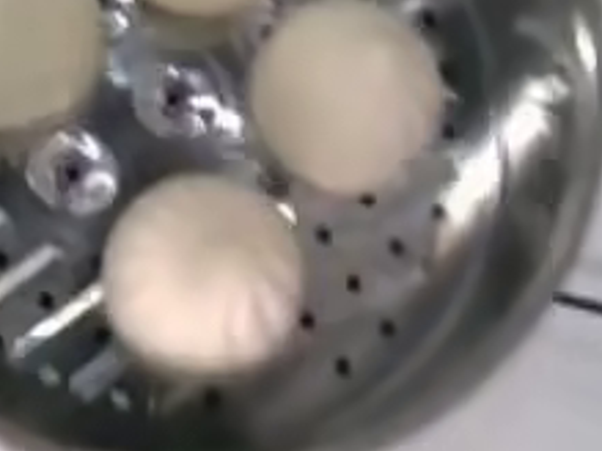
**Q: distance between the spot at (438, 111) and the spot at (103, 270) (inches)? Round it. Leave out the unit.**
6

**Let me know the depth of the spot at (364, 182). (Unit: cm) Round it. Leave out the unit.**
36

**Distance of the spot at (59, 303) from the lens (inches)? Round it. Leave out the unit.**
13

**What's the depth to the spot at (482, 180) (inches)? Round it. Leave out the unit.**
15

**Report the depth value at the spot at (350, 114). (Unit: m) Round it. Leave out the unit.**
0.35

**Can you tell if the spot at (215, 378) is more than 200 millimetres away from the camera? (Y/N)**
Y

